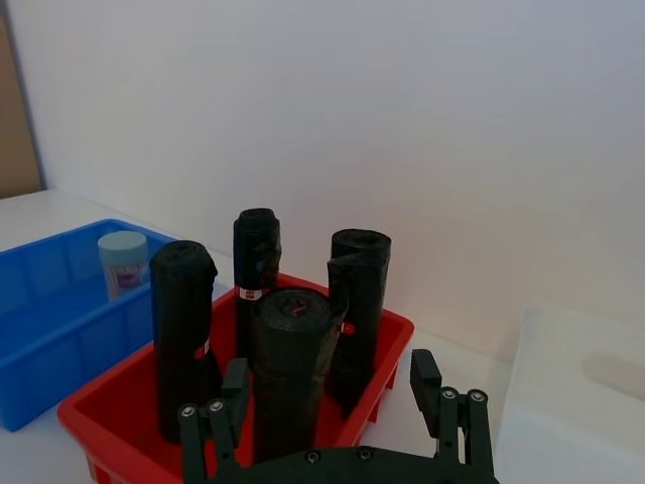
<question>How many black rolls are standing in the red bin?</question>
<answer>There are four black rolls in the red bin.</answer>
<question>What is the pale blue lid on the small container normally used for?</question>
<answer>It closes the container and keeps its contents inside.</answer>
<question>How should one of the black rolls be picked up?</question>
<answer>Grip its sides gently and lift straight up</answer>
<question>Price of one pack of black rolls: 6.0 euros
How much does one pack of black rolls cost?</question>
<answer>6.0 euros</answer>
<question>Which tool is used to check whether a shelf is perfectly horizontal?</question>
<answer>A spirit level</answer>
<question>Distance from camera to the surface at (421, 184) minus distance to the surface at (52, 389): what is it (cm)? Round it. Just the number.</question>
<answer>10</answer>
